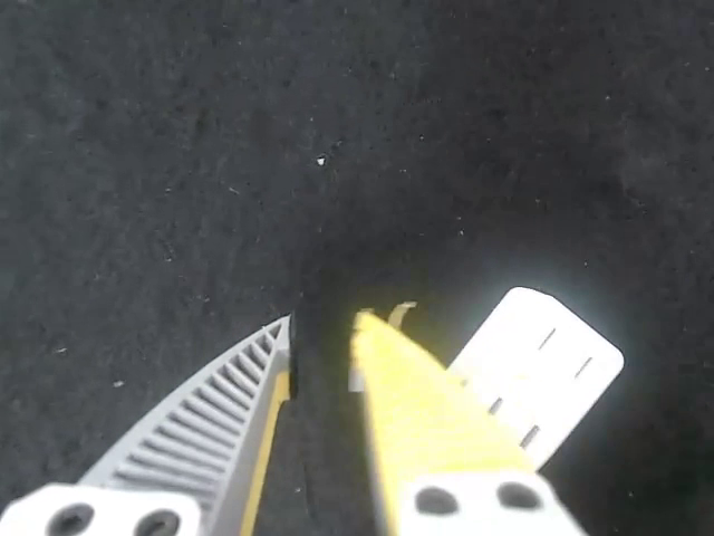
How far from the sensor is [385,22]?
0.149 metres

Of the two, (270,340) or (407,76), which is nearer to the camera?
(270,340)

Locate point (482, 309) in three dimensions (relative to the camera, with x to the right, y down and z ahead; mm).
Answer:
(40, 14, 147)

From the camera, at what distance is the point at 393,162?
14.7 centimetres

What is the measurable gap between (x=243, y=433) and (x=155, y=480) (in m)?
0.016

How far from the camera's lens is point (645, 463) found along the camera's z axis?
0.485 ft

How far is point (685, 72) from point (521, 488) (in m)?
0.144

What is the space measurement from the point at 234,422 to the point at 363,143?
0.287 feet

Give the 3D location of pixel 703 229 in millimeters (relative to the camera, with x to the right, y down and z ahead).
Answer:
(107, -9, 152)

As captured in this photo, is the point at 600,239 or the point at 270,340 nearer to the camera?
the point at 270,340

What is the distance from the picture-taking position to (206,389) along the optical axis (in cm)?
9.9

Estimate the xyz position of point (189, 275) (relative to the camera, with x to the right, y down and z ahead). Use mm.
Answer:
(-43, 4, 142)

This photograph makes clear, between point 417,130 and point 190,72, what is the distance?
0.067 m

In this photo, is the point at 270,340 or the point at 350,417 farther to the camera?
the point at 350,417

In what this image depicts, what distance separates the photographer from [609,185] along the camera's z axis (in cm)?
15.1

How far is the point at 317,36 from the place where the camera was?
14.8 centimetres

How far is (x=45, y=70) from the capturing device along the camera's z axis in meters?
0.142

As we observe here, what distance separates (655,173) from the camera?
15.2 centimetres

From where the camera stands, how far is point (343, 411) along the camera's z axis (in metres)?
0.144

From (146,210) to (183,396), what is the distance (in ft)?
0.215

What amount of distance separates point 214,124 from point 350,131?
1.53 inches
